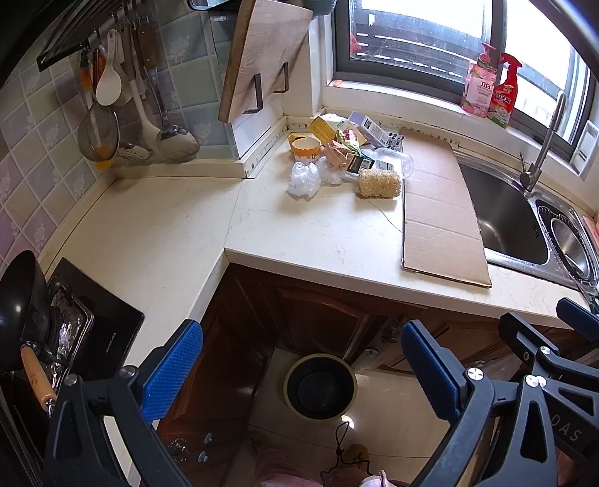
Measured from the camera, the spot at pixel (323,457) is 65.0 centimetres away.
Between the spot at pixel (444,185) and the spot at pixel (256,382), the one that lies farther from the camera is the spot at pixel (256,382).
Measured from the camera, the spot at pixel (344,332) is 52.5 centimetres away.
Between the spot at pixel (326,155) and the spot at pixel (147,336), the one closer to the camera is the spot at pixel (147,336).
The distance between the lens and the spot at pixel (215,346) is 43.0 centimetres.
From the spot at pixel (344,332) to the spot at pixel (147,336) it is 41.7 centimetres.
